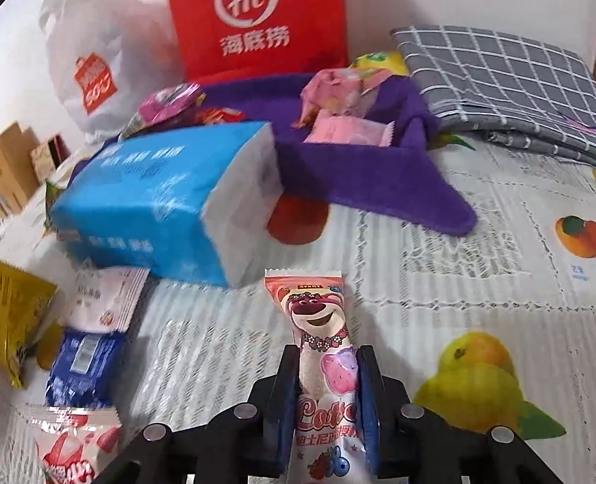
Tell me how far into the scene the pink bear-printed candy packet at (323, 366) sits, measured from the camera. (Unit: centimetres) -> It's about 9.9 cm away.
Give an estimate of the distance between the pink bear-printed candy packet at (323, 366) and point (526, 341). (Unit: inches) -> About 4.0 in apart.
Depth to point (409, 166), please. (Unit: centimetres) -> Roughly 16.6 cm.
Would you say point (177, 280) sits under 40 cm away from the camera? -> Yes
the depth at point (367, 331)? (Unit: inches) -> Roughly 5.1 in.
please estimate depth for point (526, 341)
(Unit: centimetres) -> It's roughly 10.8 cm from the lens.
